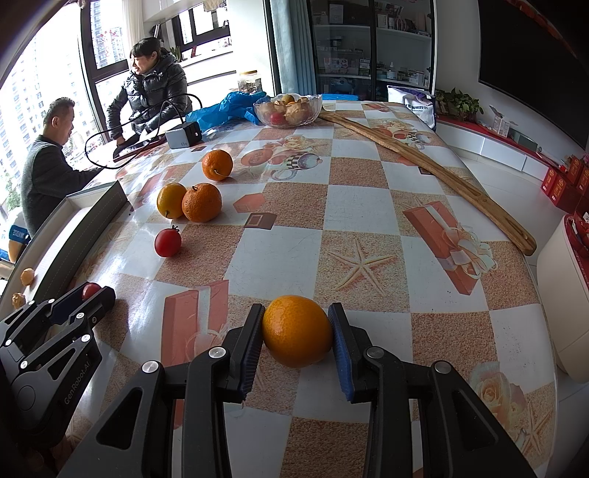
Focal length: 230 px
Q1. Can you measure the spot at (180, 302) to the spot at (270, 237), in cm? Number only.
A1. 8.3

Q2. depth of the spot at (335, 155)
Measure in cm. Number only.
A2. 26.1

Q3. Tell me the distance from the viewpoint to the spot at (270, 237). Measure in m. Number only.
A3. 0.174

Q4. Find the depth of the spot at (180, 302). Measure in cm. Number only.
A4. 14.1

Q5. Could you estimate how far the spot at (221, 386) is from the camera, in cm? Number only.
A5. 6.1

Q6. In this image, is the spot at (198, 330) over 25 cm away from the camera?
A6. no

